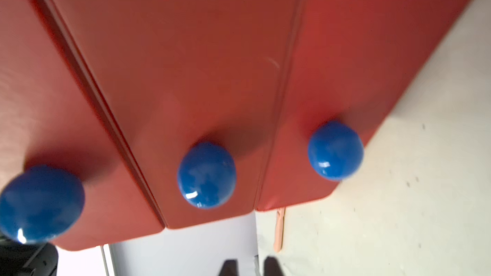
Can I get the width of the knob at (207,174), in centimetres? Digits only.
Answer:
2.9
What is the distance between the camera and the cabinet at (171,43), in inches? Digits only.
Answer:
3.1
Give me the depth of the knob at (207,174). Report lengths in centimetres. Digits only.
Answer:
11.0
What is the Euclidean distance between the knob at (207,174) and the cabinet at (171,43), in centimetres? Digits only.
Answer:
5.6
